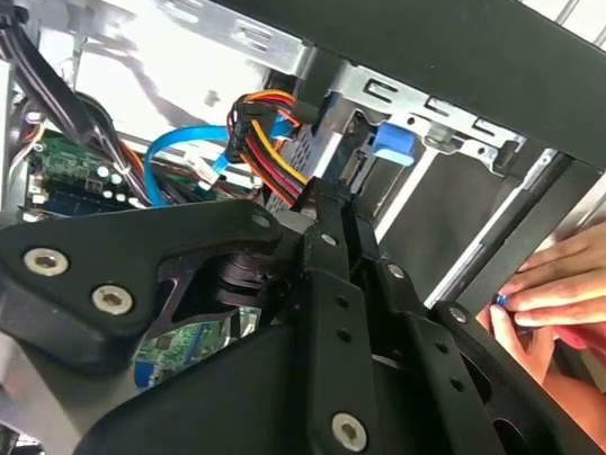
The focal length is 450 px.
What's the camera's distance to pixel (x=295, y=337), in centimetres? Roughly 8.4 cm.
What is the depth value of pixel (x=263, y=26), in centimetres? 13.8 cm, roughly.
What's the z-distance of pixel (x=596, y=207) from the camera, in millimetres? 432 mm, roughly.
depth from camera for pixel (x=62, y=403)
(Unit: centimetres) The camera is 6.1 cm from pixel (x=62, y=403).
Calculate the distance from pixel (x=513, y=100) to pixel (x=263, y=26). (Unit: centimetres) That's roughly 9.1 cm.
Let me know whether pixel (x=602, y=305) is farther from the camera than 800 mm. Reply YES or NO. NO
